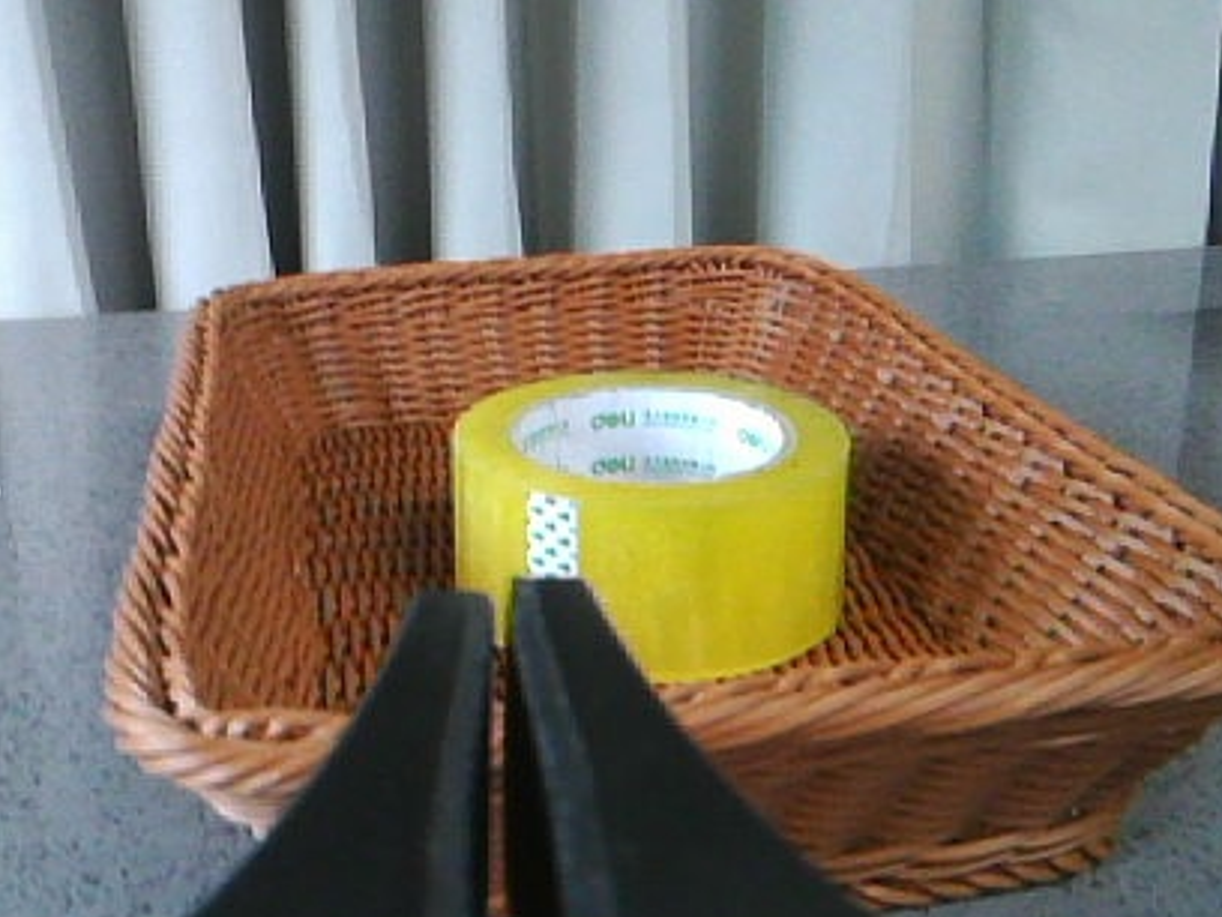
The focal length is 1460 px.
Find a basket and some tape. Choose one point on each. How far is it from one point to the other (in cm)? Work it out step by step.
Basket: pixel (1055, 618), depth ≈ 35.8 cm
Tape: pixel (597, 492), depth ≈ 36.6 cm
Gap in the image plane ≈ 11.4 cm
Depth gap = 36.6 - 35.8 = 0.8 cm
Total distance = sqrt(gap in the image plane^2 + depth gap^2) = sqrt(11.4^2 + 0.8^2) = 11.4 cm
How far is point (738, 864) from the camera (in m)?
0.07
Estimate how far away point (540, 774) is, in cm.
9.0
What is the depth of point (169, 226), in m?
0.76
